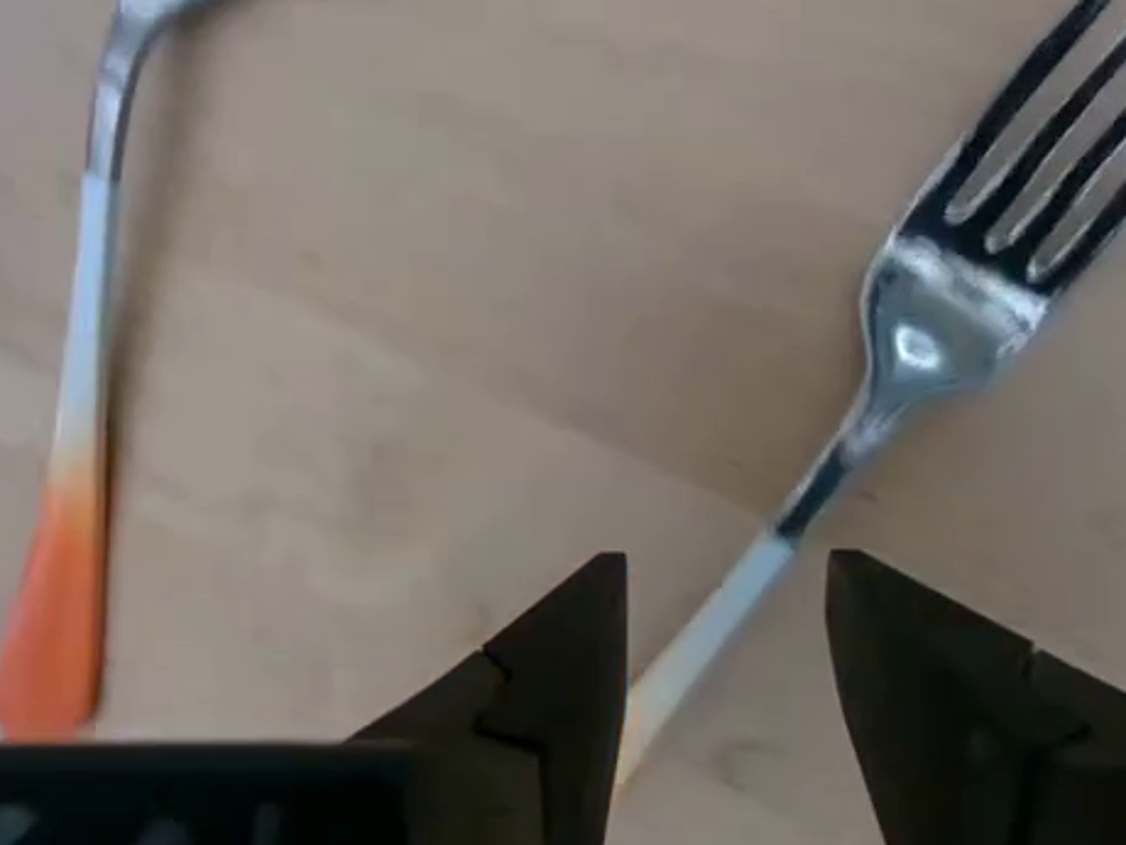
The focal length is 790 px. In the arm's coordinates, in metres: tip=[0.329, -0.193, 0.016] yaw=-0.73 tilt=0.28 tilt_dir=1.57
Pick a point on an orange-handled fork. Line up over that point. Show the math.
Orange-handled fork: at (936, 309)
Spot straight below the gripper: (736, 541)
Offset right in the image ≈ 0.029 m
Offset up in the image ≈ 0.037 m
Image right, in the arm's axes = (cos(yaw), sin(yaw)) = (cos(-0.73), sin(-0.73)) = (0.745, -0.667)
Image up, in the arm's axes = (-sin(yaw), cos(yaw)) = (0.667, 0.745)
Move = offset right × image right + offset up × image up = 0.029 × (0.745, -0.667) + 0.037 × (0.667, 0.745) = (0.046, 0.008) m
Goal = tip + move = (0.329, -0.193) + (0.046, 0.008) = (0.375, -0.185) m
Length of the move = √(0.046² + 0.008²) = 0.047 m
Lined up to begin with (within 0.02 m)? 0.047 ≥ 0.02, so no
